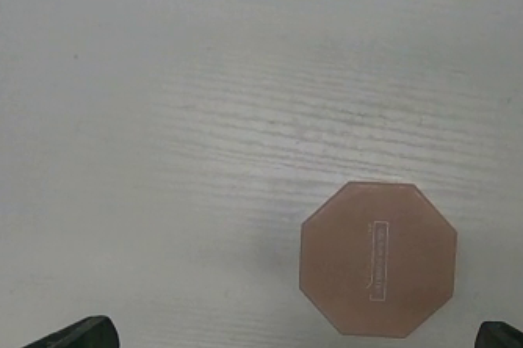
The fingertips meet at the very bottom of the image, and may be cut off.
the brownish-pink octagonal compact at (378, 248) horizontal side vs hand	right
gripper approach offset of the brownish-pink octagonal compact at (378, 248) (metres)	0.079
